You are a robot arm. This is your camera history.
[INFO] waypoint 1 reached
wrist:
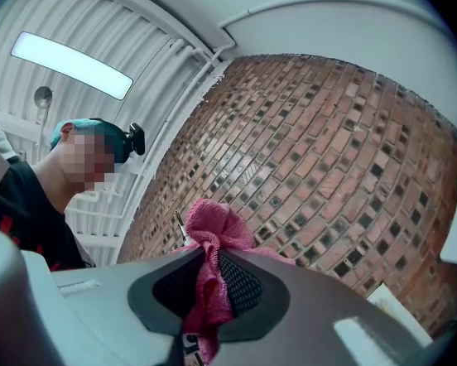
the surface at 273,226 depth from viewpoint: 49 centimeters
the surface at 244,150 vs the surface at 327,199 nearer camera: the surface at 327,199
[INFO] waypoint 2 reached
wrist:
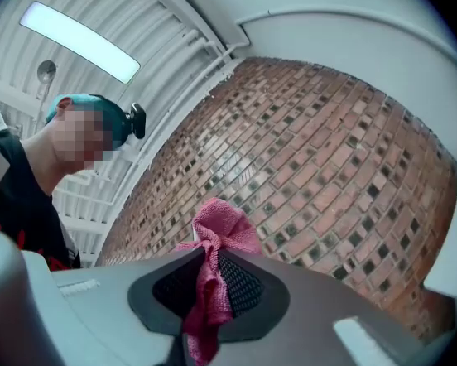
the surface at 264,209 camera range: 52 centimeters
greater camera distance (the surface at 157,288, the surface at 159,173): the surface at 159,173
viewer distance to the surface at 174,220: 75 centimeters
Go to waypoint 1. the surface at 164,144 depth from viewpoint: 120 centimeters
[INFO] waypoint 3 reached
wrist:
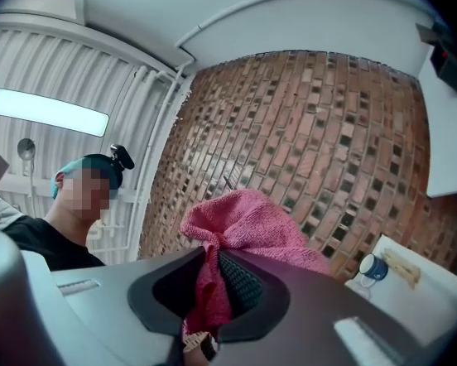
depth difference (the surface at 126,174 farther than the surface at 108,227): 25 centimeters
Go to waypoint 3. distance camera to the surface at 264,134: 62 centimeters
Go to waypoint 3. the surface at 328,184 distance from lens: 44 centimeters
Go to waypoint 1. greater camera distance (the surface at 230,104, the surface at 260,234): the surface at 230,104
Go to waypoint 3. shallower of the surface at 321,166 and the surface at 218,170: the surface at 321,166
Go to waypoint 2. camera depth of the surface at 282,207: 48 centimeters
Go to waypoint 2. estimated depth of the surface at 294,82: 62 centimeters
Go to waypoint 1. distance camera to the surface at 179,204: 86 centimeters
